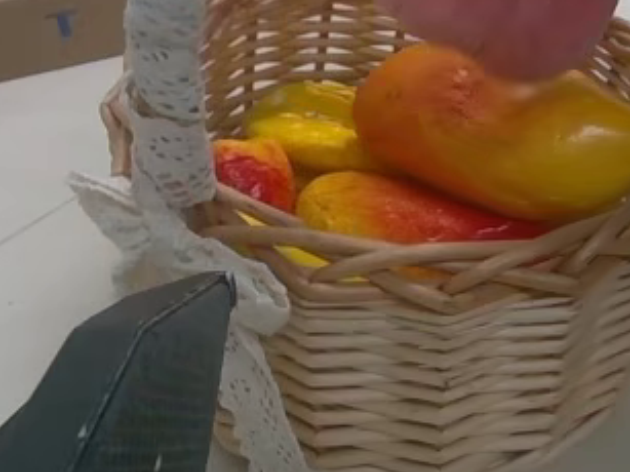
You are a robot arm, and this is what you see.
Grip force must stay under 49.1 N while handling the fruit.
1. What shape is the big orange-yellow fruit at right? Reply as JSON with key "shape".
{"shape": "elongated"}
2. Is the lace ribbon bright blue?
No, the lace ribbon is white.
3. Which is at a greater distance from the camera, pixel x=524, y=99 or pixel x=142, y=403? Answer in JSON.
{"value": "pixel x=524, y=99"}
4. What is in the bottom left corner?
A dark gripper finger
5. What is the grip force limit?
The grip force limit is 49.1 N.
6. Measured from the camera, is pixel x=13, y=11 farther than the elongated yellow-orange mango at x=509, y=132? Answer in JSON.
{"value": true}
